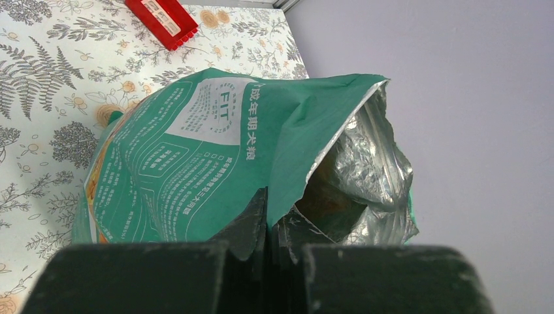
<question>how far away is point (13, 259) from the camera in this shot</question>
<answer>12.1 inches.</answer>
<question>how far away is point (509, 73) from the camera in this shot</question>
<answer>20.0 inches.</answer>
<question>how far away is point (300, 68) from the camera in this shot</question>
<answer>28.9 inches.</answer>
